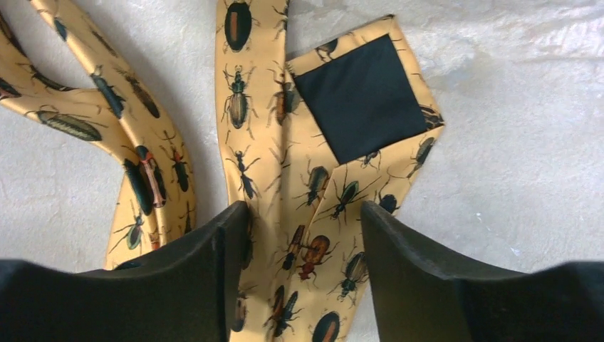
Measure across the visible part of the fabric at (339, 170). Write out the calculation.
True size ≈ 9.2 cm
Edges: (224, 170), (418, 170)
Size in the image = 418 - 224 = 194 px
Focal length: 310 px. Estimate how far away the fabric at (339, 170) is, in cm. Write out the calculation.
Depth = focal length × true size / size in the image = 310 × 9.2 / 194 = 14.7 cm
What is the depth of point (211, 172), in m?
0.15
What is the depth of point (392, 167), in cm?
15.1
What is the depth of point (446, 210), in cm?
15.4
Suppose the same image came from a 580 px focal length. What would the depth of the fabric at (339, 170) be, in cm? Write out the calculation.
Depth = focal length × true size / size in the image = 580 × 9.2 / 194 = 27.5 cm
